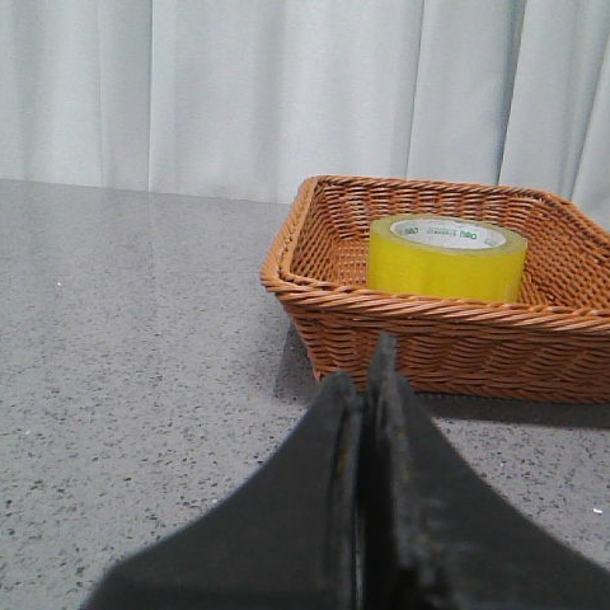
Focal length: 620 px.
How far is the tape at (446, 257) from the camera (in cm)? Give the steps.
Real size: about 10.3 cm
Opposite edges: (369, 250), (522, 265)
Apparent size = sqrt((522 - 369)^2 + (265 - 250)^2) = 154 px
Depth = focal length * real size / apparent size = 620 * 10.3 / 154 = 41.5 cm
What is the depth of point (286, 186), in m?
0.784
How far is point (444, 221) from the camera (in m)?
0.479
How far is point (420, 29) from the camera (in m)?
0.717
